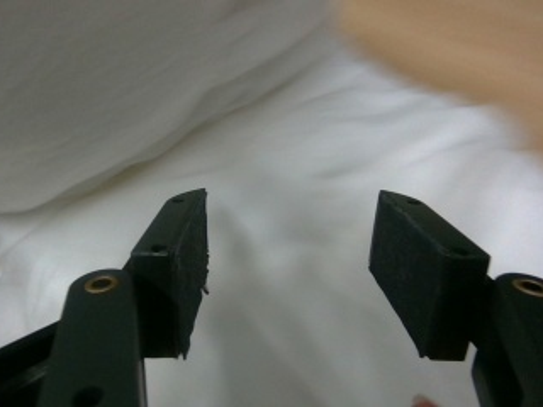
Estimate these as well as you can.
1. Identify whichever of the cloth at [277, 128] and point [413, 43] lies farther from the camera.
point [413, 43]
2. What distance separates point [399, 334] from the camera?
14.3 cm
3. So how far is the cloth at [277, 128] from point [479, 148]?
10.9 cm
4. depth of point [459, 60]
25.7 cm
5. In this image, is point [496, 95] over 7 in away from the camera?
yes
